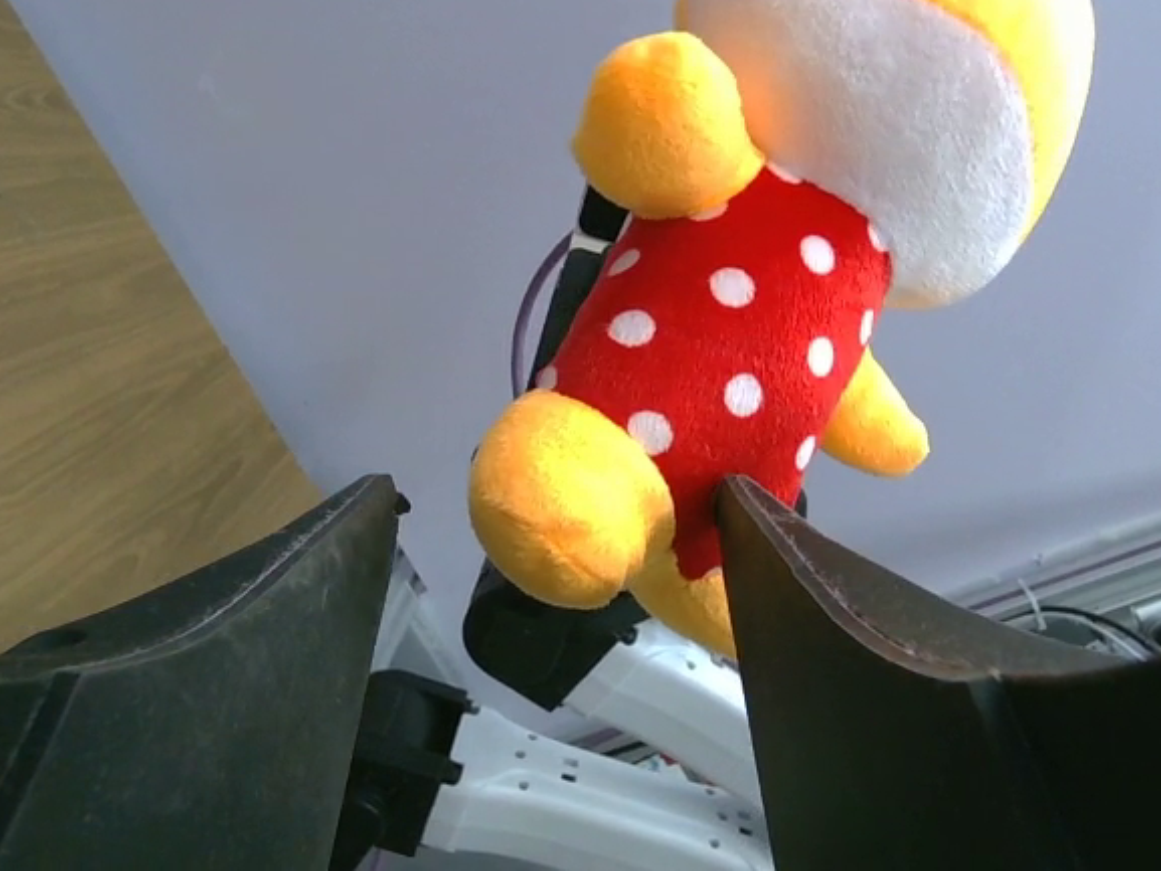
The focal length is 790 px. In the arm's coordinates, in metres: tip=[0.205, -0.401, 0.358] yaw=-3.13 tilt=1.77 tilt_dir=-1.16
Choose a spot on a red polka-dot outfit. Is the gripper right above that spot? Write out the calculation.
Red polka-dot outfit: pixel (719, 332)
Going straight down, the gripper lands at: (555, 497)
Offset right in the picture ≈ -0.013 m, ignoring height (the point only appears right of the landing spot because of the viewpoint)
Offset up in the picture ≈ 0.008 m
Picture right, in the arm's axes = (cos(yaw), sin(yaw)) = (cos(-3.13), sin(-3.13)) = (-1.000, -0.012)
Picture up, in the arm's axes = (-sin(yaw), cos(yaw)) = (0.012, -1.000)
Move = offset right × picture right + offset up × picture up = -0.013 × (-1.000, -0.012) + 0.008 × (0.012, -1.000) = (0.013, -0.008) m
New position = tip + move = (0.205, -0.401) + (0.013, -0.008) = (0.218, -0.409) m
Distance to move = √(0.013² + (-0.008)²) = 0.015 m
Lined up (within 0.02 m)? 0.015 < 0.02, so yes
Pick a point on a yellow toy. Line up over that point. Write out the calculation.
Yellow toy: pixel (840, 145)
Going straight down, the gripper lands at: (555, 497)
Offset right in the picture ≈ -0.028 m, ignoring height (the point only appears right of the landing spot because of the viewpoint)
Offset up in the picture ≈ 0.035 m
Picture right, in the arm's axes = (cos(yaw), sin(yaw)) = (cos(-3.13), sin(-3.13)) = (-1.000, -0.012)
Picture up, in the arm's axes = (-sin(yaw), cos(yaw)) = (0.012, -1.000)
Move = offset right × picture right + offset up × picture up = -0.028 × (-1.000, -0.012) + 0.035 × (0.012, -1.000) = (0.028, -0.035) m
New position = tip + move = (0.205, -0.401) + (0.028, -0.035) = (0.233, -0.436) m
Distance to move = √(0.028² + (-0.035)²) = 0.045 m
Lined up before moving (within 0.02 m)? 0.045 ≥ 0.02, so no
